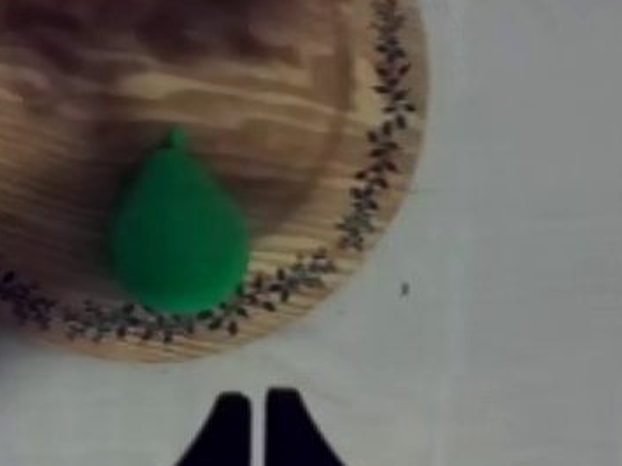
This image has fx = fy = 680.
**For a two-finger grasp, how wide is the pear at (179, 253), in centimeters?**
6.2 centimeters

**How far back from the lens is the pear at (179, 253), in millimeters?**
289 millimeters

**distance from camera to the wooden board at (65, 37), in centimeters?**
31.0 centimeters

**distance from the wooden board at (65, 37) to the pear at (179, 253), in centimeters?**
12.5 centimeters

